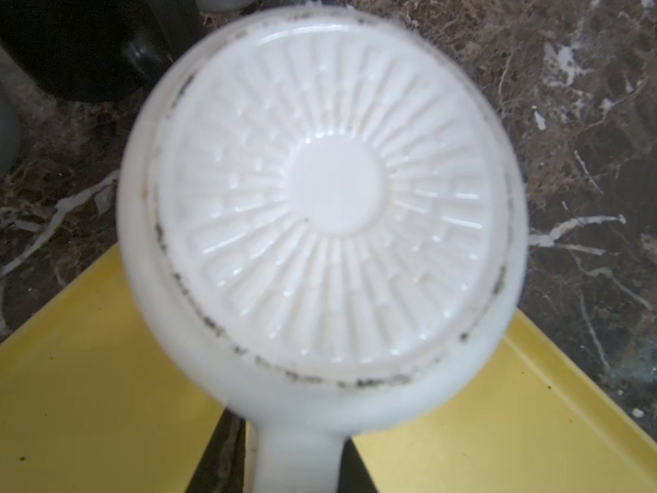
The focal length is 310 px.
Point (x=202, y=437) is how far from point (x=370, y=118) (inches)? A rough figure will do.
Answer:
Approx. 5 in.
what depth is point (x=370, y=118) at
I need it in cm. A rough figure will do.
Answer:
Approx. 7 cm.
